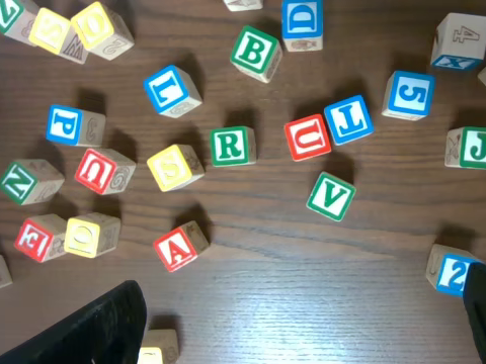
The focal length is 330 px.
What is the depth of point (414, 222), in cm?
27.7
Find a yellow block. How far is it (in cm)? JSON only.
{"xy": [92, 25], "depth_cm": 26.6}
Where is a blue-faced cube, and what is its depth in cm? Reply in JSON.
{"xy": [304, 19], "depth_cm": 24.7}
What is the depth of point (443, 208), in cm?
27.4
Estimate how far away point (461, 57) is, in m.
0.24
